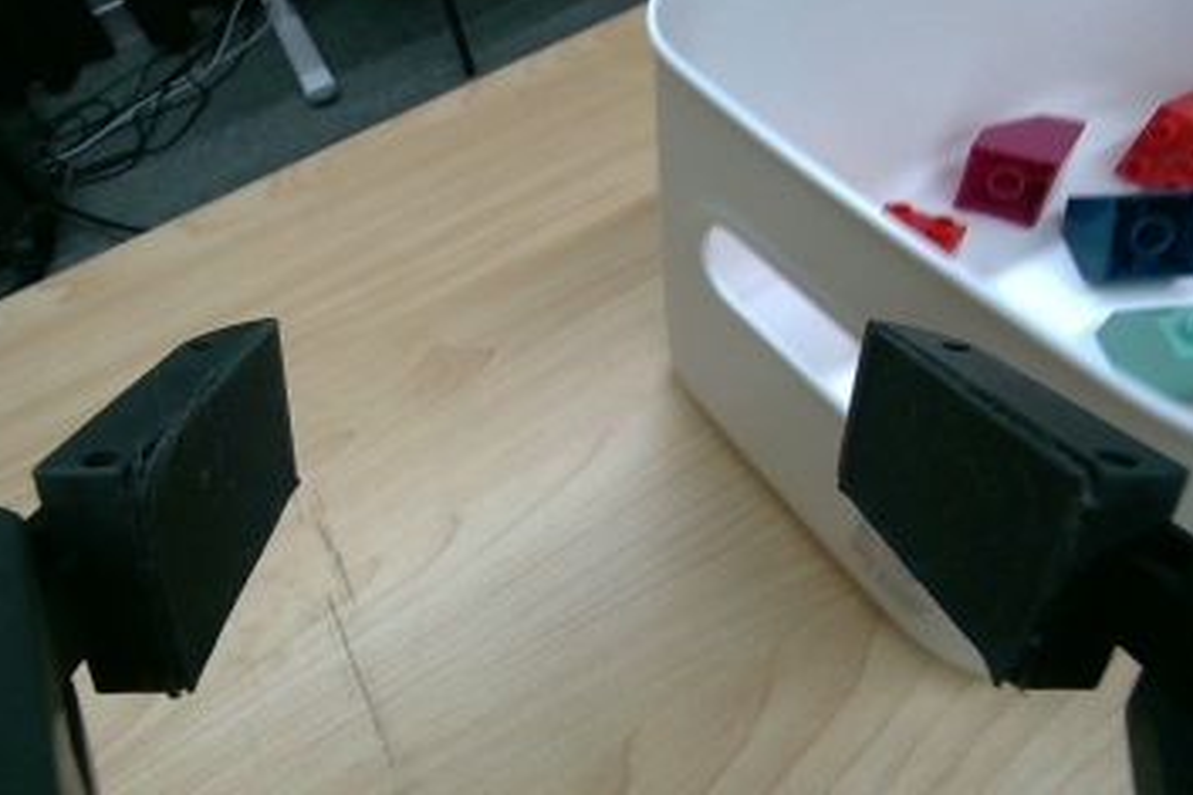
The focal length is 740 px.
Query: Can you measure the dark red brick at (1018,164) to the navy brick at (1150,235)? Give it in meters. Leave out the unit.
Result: 0.051
